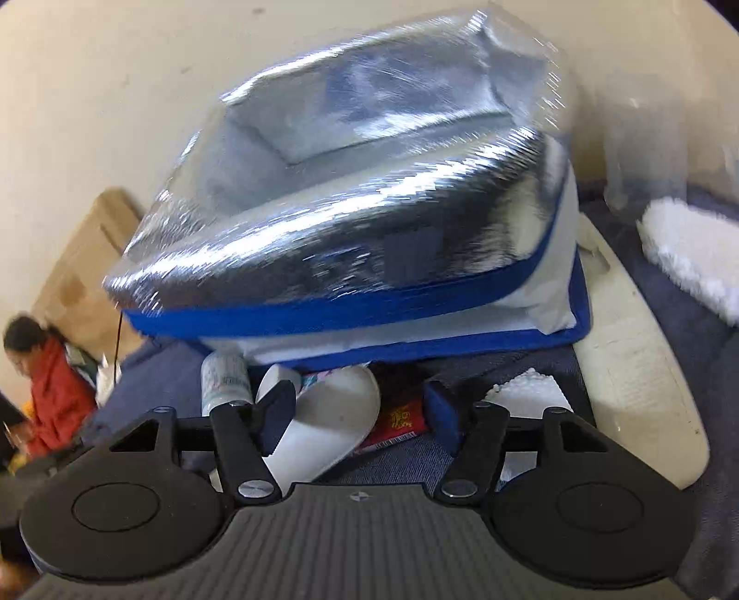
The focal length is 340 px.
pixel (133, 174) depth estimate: 44.9 centimeters
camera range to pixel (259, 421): 9.1 centimeters
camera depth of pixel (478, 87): 24.8 centimeters
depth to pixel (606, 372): 11.6 centimeters
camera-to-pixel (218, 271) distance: 13.7 centimeters
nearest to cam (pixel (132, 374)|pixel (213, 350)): Pixel (213, 350)
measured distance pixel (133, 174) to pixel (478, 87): 51.6 centimeters
